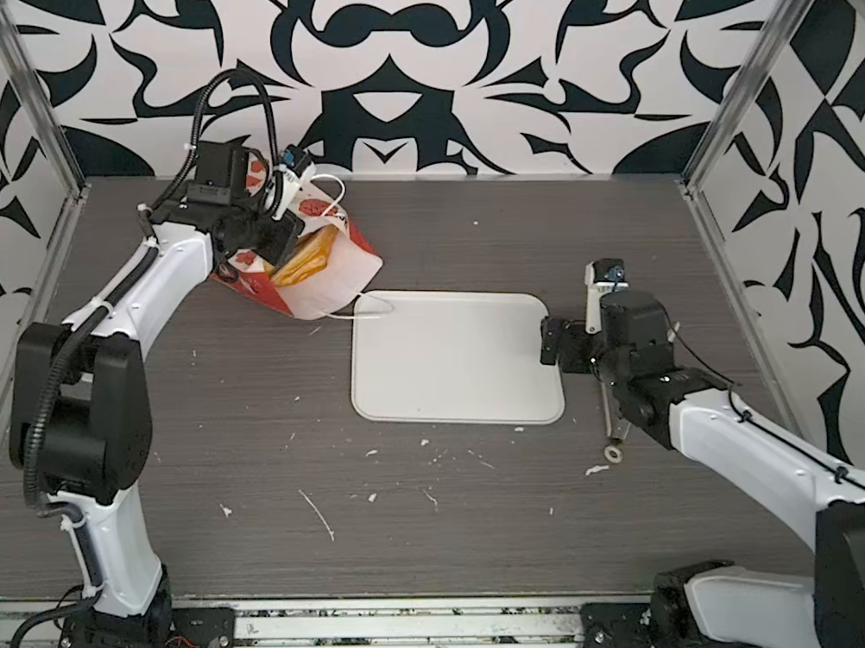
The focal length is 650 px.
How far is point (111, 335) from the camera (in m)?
0.515
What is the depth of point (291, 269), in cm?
102.7
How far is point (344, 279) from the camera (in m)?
1.060
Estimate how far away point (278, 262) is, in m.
0.836
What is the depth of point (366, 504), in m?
0.858
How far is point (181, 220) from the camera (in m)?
0.682
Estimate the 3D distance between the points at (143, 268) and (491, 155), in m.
0.830
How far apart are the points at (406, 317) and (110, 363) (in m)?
0.608
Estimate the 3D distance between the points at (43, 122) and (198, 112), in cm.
54.7
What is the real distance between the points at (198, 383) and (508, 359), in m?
0.464
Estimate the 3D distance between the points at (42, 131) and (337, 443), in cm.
75.4
